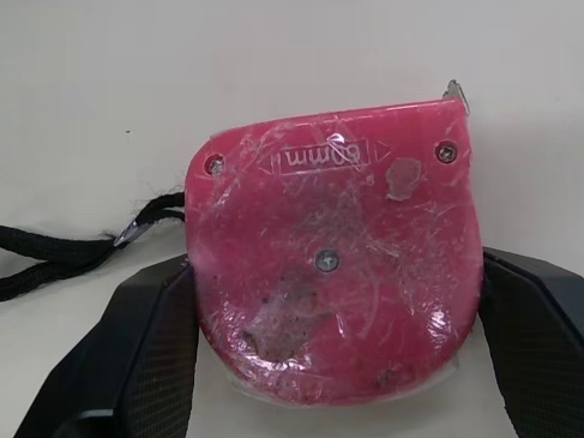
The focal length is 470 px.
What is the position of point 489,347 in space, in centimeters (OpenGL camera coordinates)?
(4.0, -2.6, -9.4)

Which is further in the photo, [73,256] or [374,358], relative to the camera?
[73,256]

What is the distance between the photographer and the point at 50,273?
0.361 feet

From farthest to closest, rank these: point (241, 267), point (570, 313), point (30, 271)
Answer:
point (30, 271)
point (241, 267)
point (570, 313)

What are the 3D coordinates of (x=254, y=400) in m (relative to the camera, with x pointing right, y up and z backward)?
(-0.008, -0.039, -0.101)

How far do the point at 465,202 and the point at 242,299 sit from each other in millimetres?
45

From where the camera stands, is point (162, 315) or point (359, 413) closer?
point (162, 315)

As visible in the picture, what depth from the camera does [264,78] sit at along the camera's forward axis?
0.118 meters

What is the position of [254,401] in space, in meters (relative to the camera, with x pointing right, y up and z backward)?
(-0.008, -0.039, -0.101)

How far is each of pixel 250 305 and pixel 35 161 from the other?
7.2 centimetres

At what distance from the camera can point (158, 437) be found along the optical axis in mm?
68

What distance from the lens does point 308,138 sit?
0.298ft

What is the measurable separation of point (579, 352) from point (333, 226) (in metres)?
0.044

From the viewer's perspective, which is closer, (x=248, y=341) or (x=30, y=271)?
(x=248, y=341)

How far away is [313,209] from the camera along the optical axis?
9.0cm

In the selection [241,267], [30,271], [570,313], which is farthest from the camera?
[30,271]

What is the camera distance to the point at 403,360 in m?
0.083

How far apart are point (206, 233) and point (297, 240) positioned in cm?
1.8

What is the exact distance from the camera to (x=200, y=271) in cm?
9.1

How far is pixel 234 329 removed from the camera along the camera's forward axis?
0.087 metres

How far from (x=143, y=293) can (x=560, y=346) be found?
6.4 centimetres

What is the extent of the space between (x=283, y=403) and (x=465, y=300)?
3.8cm

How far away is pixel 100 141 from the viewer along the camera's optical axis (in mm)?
118
